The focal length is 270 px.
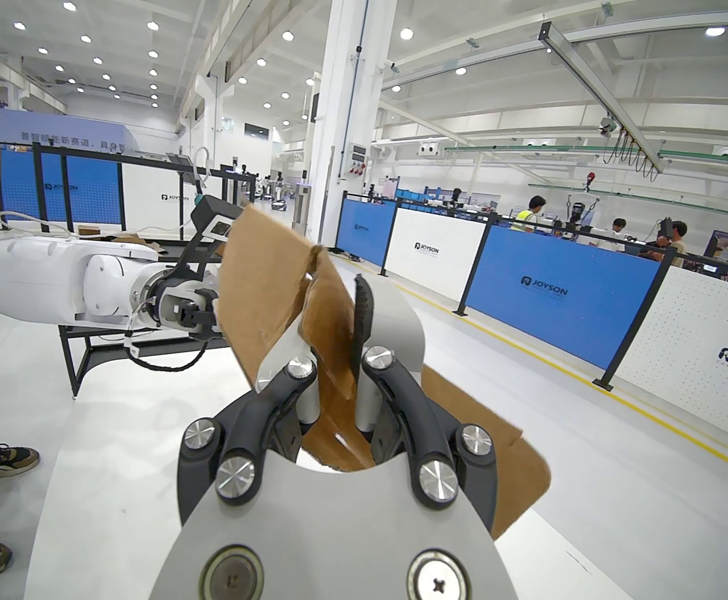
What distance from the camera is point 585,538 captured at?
961mm

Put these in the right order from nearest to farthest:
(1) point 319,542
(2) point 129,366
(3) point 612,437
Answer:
(1) point 319,542 → (2) point 129,366 → (3) point 612,437

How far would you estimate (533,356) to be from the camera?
7.930ft

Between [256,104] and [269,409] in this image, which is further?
[256,104]

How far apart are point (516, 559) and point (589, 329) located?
2.763 meters

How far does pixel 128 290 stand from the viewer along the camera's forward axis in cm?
32.0

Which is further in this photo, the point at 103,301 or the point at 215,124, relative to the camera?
the point at 215,124

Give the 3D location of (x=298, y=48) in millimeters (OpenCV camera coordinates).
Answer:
(-696, -4067, 4329)

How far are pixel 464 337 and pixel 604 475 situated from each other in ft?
4.651

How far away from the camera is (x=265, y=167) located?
5.070 meters

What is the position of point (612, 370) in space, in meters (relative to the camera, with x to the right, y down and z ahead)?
(2.309, 0.651, 2.120)

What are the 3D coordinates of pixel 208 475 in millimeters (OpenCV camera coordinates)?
(-31, 42, 63)

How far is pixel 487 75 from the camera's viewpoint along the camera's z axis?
13.776 ft

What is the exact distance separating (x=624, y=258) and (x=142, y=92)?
8.200 metres

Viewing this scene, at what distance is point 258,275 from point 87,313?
13.08 inches

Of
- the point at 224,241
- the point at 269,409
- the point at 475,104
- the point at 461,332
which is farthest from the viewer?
the point at 475,104

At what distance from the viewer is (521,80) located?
3.948m

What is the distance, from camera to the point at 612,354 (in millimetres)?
2124

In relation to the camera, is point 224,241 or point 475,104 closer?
point 224,241

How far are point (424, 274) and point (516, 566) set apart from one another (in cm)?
339.1

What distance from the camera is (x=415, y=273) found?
3645 millimetres

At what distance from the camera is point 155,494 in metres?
0.332

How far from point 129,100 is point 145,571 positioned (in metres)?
7.838
